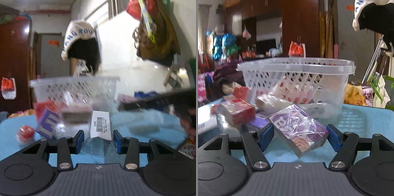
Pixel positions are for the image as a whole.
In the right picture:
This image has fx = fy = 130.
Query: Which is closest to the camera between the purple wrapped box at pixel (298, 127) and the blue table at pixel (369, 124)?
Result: Looks like the purple wrapped box.
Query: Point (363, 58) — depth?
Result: I'd estimate 2349 millimetres.
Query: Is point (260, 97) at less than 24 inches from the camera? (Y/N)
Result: Y
